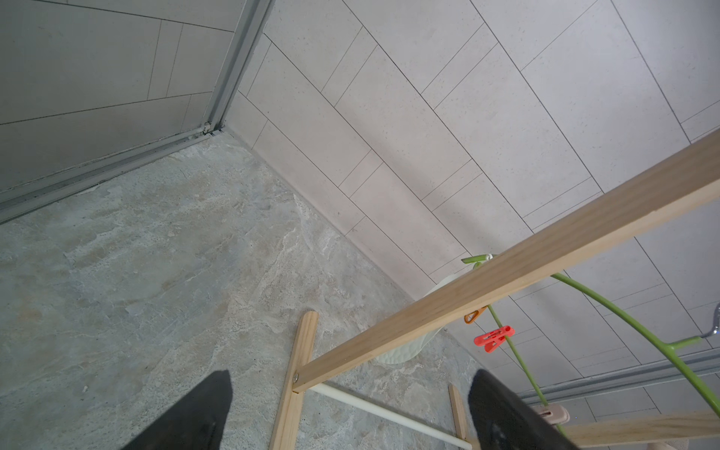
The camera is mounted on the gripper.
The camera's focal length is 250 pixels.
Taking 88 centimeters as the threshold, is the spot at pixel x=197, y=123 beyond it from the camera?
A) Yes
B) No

B)

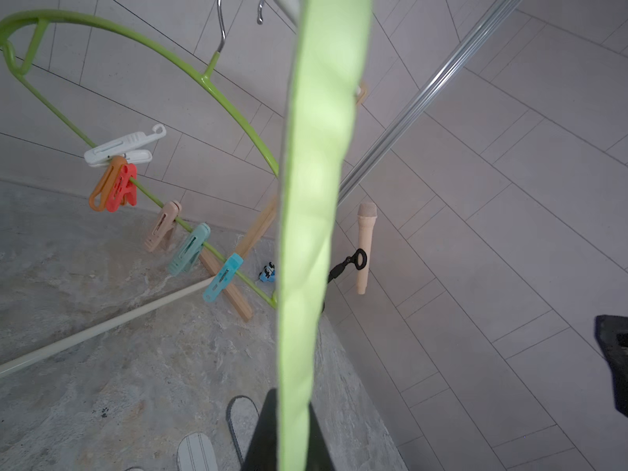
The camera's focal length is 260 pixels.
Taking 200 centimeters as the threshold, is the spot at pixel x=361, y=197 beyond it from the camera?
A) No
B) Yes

A)

